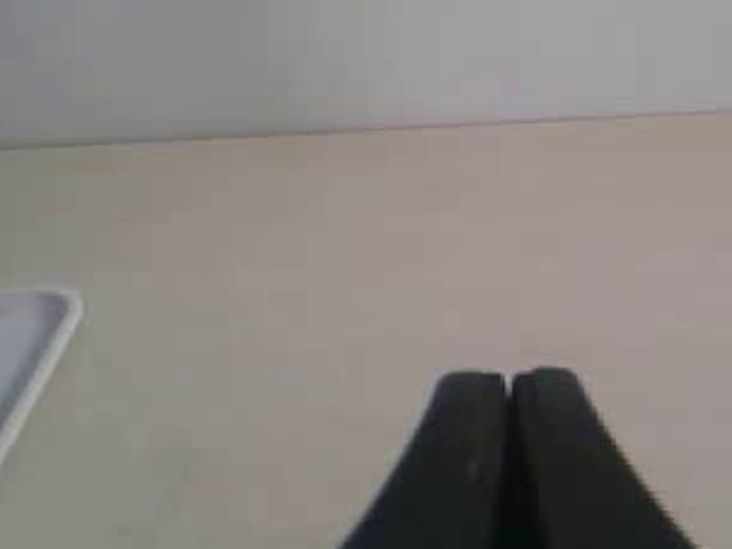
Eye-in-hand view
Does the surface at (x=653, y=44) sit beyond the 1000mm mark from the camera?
no
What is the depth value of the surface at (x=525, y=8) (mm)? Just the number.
661
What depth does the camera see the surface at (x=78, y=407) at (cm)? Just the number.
50.9
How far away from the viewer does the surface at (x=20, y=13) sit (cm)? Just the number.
72.0
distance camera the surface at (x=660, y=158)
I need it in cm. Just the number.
63.9
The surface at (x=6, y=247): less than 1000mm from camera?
yes
